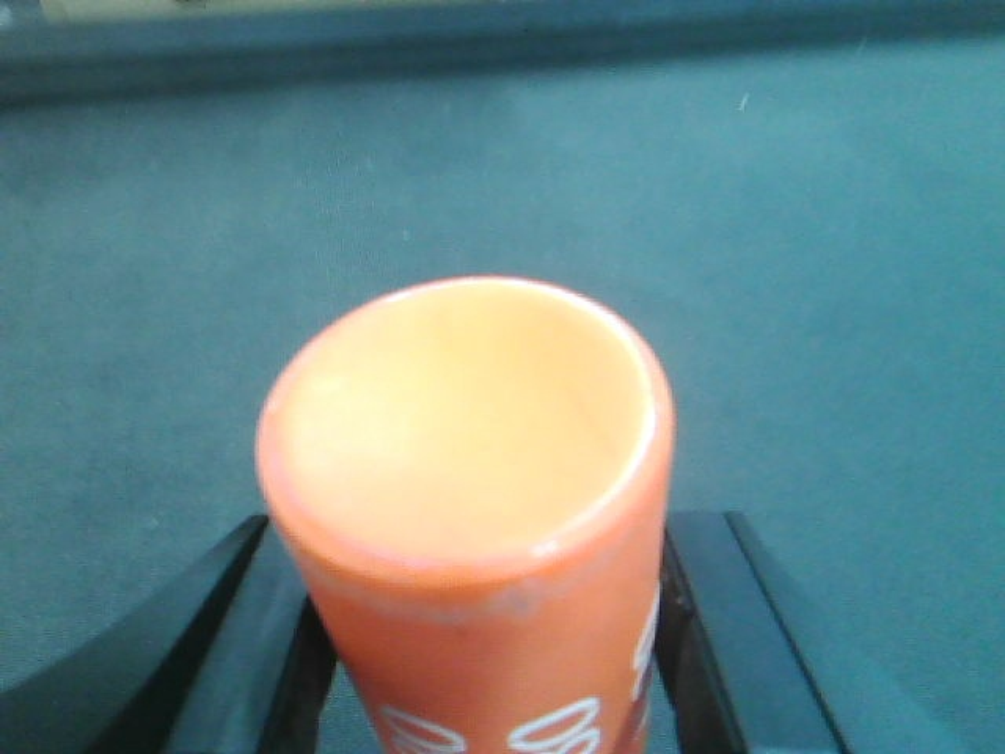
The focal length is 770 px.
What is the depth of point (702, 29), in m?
0.858
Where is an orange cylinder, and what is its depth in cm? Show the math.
Location: (473, 456)
Edge pixels: (270, 515), (665, 515)
Apparent size = 665 - 270 = 395 px
Physical size ≈ 4.0 cm
Distance = focal length × physical size / apparent size = 770 × 4.0 / 395 = 7.8 cm
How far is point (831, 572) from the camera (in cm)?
42.9
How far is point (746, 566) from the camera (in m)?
0.093
